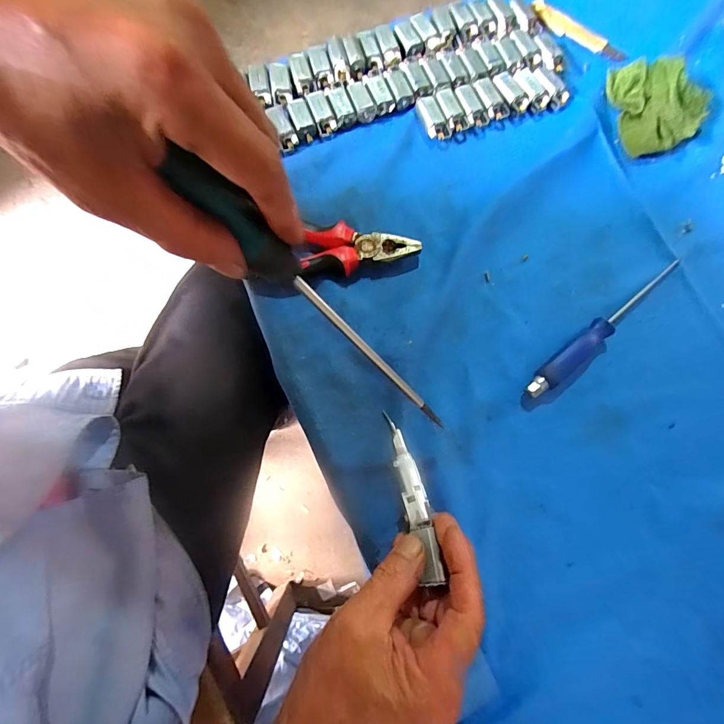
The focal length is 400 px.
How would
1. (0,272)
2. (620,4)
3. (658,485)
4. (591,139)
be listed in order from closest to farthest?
(658,485) < (591,139) < (620,4) < (0,272)

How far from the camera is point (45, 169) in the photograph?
0.143 m

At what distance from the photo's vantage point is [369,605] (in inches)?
8.95

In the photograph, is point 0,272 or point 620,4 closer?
point 620,4

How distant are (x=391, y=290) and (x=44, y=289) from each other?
4.197 feet

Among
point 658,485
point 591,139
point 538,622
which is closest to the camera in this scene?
point 538,622

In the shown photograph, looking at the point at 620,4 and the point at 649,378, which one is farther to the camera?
the point at 620,4

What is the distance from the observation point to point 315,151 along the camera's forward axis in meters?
0.373

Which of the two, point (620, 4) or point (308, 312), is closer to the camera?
point (308, 312)

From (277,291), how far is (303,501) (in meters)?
0.678

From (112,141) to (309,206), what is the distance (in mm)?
235

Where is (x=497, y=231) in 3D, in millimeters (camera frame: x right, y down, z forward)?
(121, -117, 356)

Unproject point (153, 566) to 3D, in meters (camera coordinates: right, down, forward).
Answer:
(-0.162, 0.159, 0.309)

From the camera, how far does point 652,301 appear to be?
34.5 centimetres

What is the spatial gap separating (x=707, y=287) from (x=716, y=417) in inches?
4.58

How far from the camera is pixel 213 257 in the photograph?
7.21 inches

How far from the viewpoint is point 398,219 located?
0.359 metres

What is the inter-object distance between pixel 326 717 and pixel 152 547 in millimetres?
186

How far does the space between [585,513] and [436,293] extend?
0.205 m

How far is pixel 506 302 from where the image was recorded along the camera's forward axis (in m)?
0.348

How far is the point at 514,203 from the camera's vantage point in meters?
0.363

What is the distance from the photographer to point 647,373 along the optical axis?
1.093 ft

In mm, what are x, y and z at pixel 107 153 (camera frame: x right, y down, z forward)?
(-90, -74, 141)
